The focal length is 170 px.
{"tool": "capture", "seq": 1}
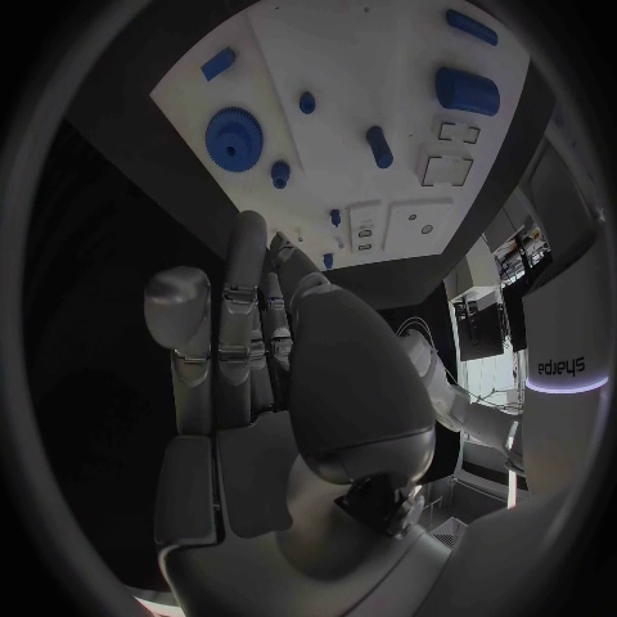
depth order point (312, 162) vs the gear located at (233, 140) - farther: point (312, 162)
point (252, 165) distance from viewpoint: 161 mm
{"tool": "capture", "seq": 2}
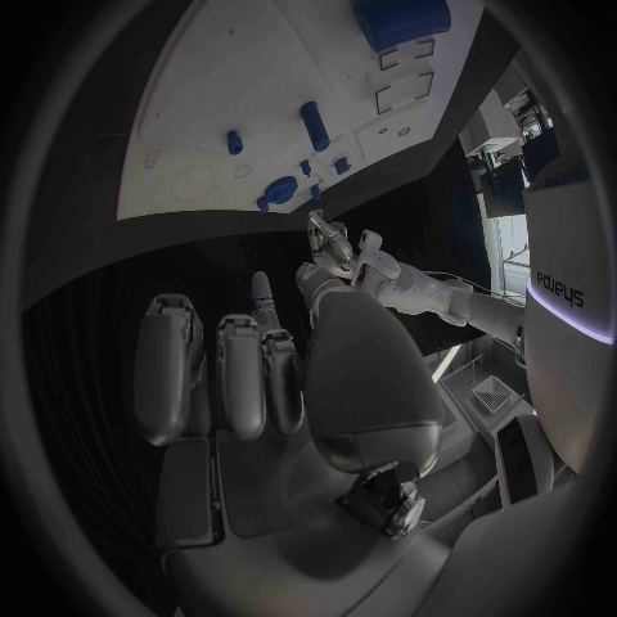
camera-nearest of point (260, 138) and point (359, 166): point (260, 138)
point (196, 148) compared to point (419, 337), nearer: point (196, 148)
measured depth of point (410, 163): 372 mm
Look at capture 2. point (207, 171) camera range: 155 mm
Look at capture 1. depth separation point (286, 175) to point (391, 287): 339 mm
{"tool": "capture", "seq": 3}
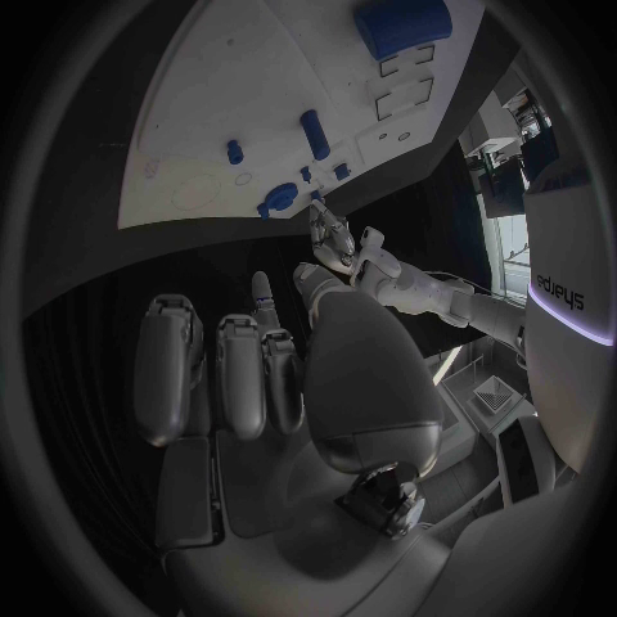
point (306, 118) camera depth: 118 mm
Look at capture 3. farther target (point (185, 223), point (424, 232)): point (424, 232)
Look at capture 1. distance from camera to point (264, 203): 226 mm
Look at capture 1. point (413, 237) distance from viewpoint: 279 mm
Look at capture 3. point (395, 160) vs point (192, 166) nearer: point (192, 166)
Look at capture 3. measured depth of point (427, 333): 1140 mm
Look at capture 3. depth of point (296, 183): 271 mm
